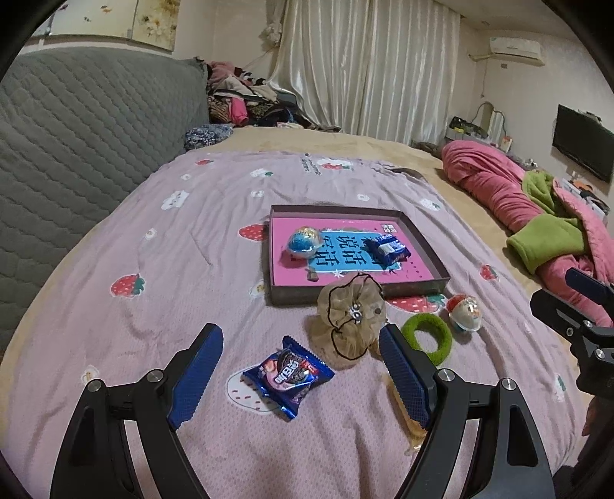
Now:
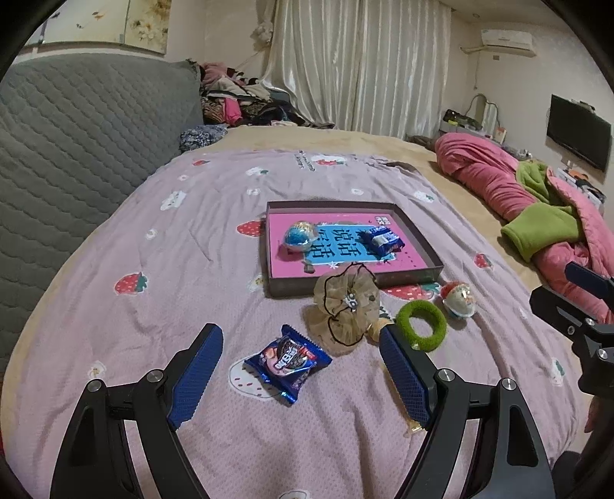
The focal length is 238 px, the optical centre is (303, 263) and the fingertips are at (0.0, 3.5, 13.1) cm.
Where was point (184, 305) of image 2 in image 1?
[182, 311]
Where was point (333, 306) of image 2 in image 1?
[337, 317]
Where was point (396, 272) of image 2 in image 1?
[401, 283]
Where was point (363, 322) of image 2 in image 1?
[367, 335]
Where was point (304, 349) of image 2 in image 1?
[306, 362]
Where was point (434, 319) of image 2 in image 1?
[439, 333]
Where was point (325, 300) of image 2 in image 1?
[329, 311]
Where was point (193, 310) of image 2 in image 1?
[191, 316]
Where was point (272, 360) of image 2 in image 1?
[272, 373]
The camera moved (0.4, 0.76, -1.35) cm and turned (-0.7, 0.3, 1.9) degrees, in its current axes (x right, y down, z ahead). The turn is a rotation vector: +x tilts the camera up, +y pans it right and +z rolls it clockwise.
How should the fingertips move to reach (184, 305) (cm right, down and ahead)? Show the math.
Match in image 1: (182, 311)
Lens distortion: too large to triangulate
Depth by eye ≈ 30.0 cm
Right of the camera ≈ -16.7 cm
Down from the camera ≈ 5.9 cm
Offset = (right, down, depth) - fingertips = (-16.7, 5.9, 30.0) - (0.0, 3.5, 13.1) = (-16.7, 2.4, 16.9) cm
Between the fingers? no
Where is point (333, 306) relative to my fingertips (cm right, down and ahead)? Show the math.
Match in image 1: (337, 317)
Lens distortion: small
Without the rotation = (337, 317) rotated by (0.7, -0.3, -1.9) degrees = (337, 313)
Shift in y = 313 - 306 = 7 px, too small to triangulate
Depth by eye ≈ 29.3 cm
Right of the camera ≈ 3.8 cm
Down from the camera ≈ 5.4 cm
Offset = (right, down, depth) - fingertips = (3.8, 5.4, 29.3) - (0.0, 3.5, 13.1) = (3.8, 1.9, 16.2) cm
Between the fingers? no
